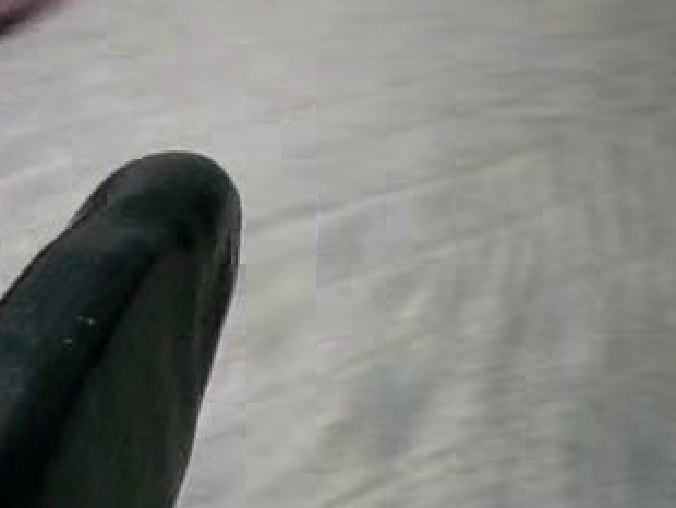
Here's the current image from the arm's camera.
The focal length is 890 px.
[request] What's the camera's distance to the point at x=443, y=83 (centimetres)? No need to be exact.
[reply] 97
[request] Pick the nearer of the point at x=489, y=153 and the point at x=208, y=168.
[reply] point at x=208, y=168
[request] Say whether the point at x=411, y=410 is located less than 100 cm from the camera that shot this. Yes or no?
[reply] Yes
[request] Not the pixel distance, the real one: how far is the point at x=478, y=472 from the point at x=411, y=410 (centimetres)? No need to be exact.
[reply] 6
